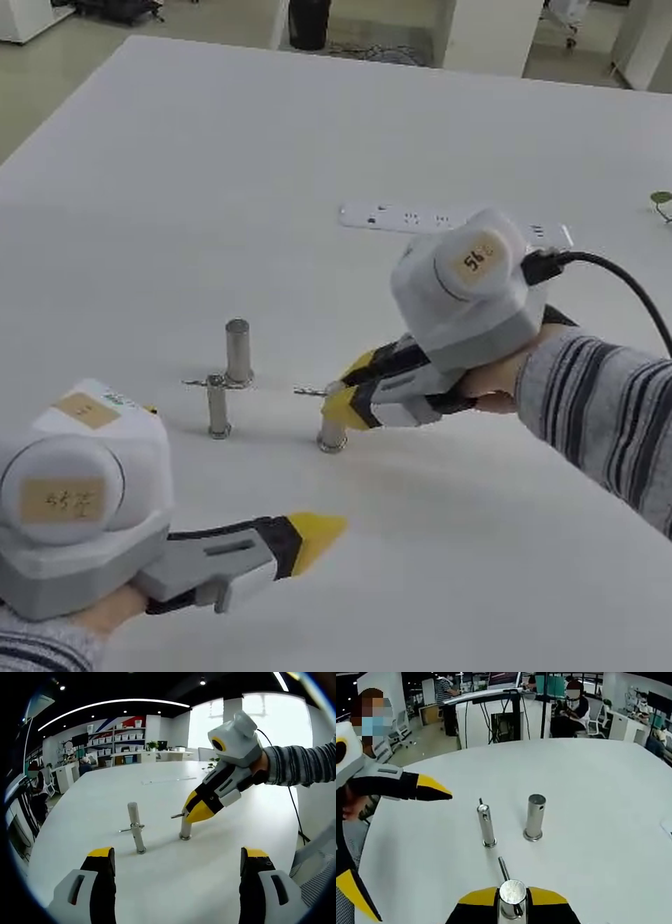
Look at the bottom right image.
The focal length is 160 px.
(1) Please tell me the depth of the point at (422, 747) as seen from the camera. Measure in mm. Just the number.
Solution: 2746
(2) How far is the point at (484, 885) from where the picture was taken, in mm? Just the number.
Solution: 161
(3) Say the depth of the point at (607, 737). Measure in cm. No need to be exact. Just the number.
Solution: 272
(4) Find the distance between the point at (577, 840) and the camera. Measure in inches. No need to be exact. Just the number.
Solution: 8
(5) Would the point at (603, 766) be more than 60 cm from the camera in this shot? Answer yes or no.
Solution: no
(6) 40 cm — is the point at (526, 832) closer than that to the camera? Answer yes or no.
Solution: yes
